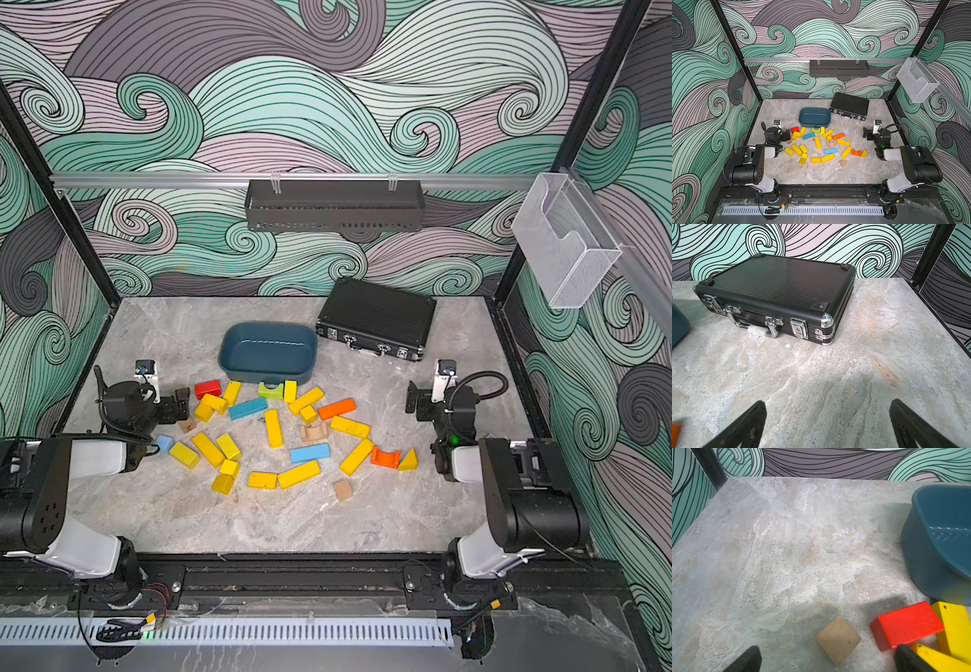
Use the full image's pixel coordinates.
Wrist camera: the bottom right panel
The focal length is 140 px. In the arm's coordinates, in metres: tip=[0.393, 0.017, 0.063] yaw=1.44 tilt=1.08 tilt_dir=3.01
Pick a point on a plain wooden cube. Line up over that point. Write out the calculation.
Plain wooden cube: at (839, 639)
Where the gripper would land: (828, 651)
Error right in the picture ≈ 0.010 m
Error up in the picture ≈ 0.009 m
Picture right, in the arm's axes = (cos(yaw), sin(yaw)) = (cos(1.44), sin(1.44)) = (0.130, 0.991)
Picture up, in the arm's axes = (-sin(yaw), cos(yaw)) = (-0.991, 0.130)
Move = error right × picture right + error up × picture up = 0.010 × (0.130, 0.991) + 0.009 × (-0.991, 0.130) = (-0.008, 0.011) m
Target = tip + move = (0.393, 0.017) + (-0.008, 0.011) = (0.385, 0.028) m
Length of the move = √((-0.008)² + 0.011²) = 0.014 m
Already lined up (within 0.02 m)? 0.014 < 0.02, so yes
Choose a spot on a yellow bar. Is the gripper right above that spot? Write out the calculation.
Yellow bar: at (947, 669)
Where the gripper would land: (828, 651)
Error right in the picture ≈ 0.095 m
Error up in the picture ≈ -0.011 m
Picture right, in the arm's axes = (cos(yaw), sin(yaw)) = (cos(1.44), sin(1.44)) = (0.130, 0.991)
Picture up, in the arm's axes = (-sin(yaw), cos(yaw)) = (-0.991, 0.130)
Move = error right × picture right + error up × picture up = 0.095 × (0.130, 0.991) + (-0.011) × (-0.991, 0.130) = (0.023, 0.093) m
Target = tip + move = (0.393, 0.017) + (0.023, 0.093) = (0.416, 0.110) m
Length of the move = √(0.023² + 0.093²) = 0.096 m
Lined up (within 0.02 m)? 0.096 ≥ 0.02, so no
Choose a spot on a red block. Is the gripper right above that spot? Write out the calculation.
Red block: at (907, 624)
Where the gripper would land: (828, 651)
Error right in the picture ≈ 0.073 m
Error up in the picture ≈ 0.021 m
Picture right, in the arm's axes = (cos(yaw), sin(yaw)) = (cos(1.44), sin(1.44)) = (0.130, 0.991)
Picture up, in the arm's axes = (-sin(yaw), cos(yaw)) = (-0.991, 0.130)
Move = error right × picture right + error up × picture up = 0.073 × (0.130, 0.991) + 0.021 × (-0.991, 0.130) = (-0.011, 0.075) m
Target = tip + move = (0.393, 0.017) + (-0.011, 0.075) = (0.382, 0.092) m
Length of the move = √((-0.011)² + 0.075²) = 0.076 m
Lined up (within 0.02 m)? 0.076 ≥ 0.02, so no
